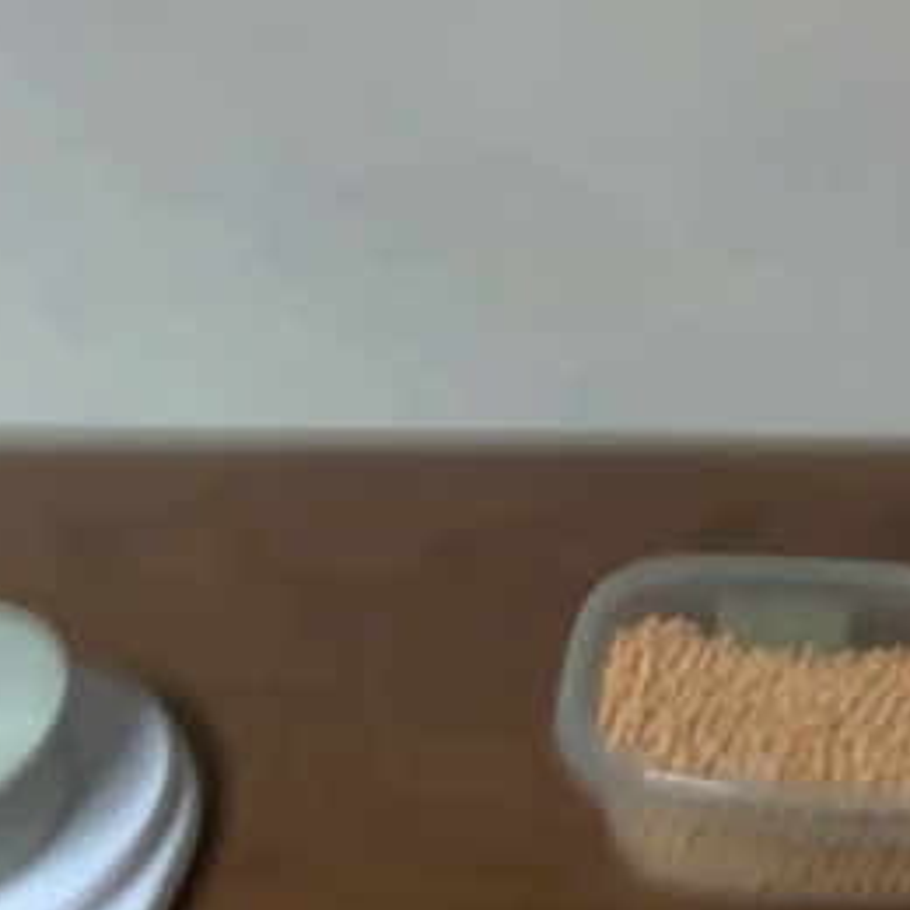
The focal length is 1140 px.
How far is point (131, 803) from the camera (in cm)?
39.3
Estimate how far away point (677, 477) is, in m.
0.608
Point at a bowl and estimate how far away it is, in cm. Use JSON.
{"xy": [722, 831], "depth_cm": 35.6}
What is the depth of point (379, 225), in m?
0.585
